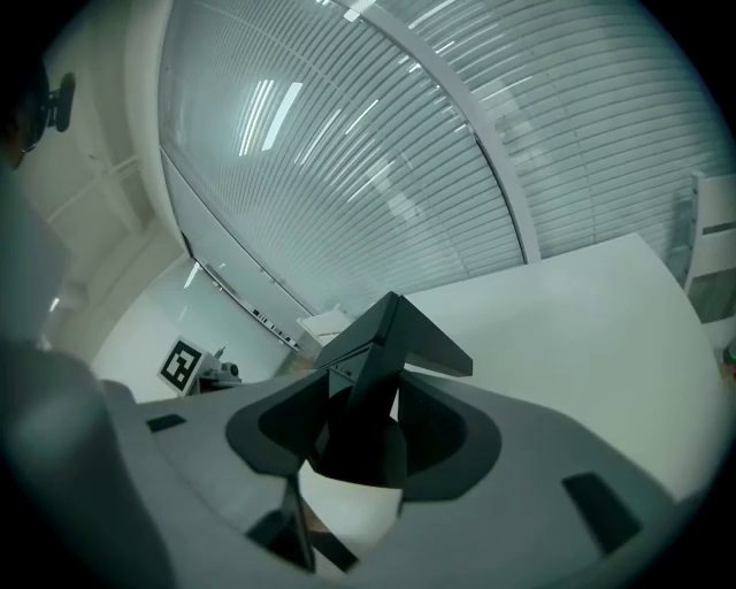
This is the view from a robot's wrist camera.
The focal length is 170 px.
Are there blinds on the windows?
Yes, the windows have horizontal blinds.
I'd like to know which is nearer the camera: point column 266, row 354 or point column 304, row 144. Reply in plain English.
Point column 304, row 144 is closest.
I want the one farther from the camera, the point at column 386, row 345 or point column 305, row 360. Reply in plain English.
Point column 305, row 360 sits farther back.
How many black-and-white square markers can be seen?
One
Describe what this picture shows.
A fisheye view from a gripper shows its dark and grey parts in front of a white table, with large windows covered by horizontal blinds behind it.
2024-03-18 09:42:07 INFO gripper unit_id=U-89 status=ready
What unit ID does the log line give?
U-89
